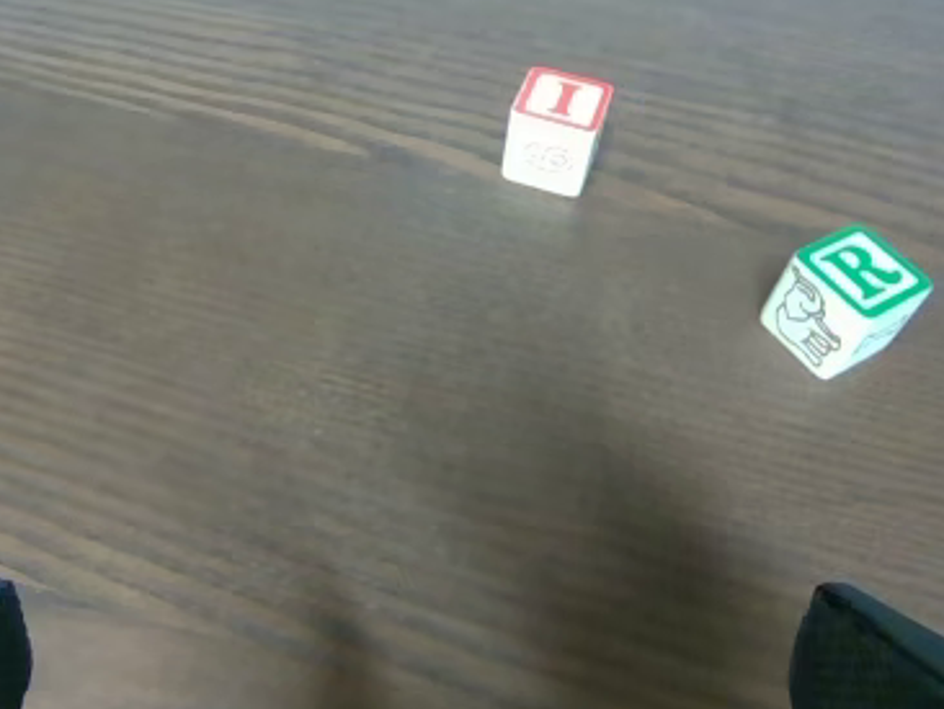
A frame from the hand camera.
How close are the fingertips to the cube at (852, 290), distance-wise? Answer in inches. No need to be exact. Number only.
8
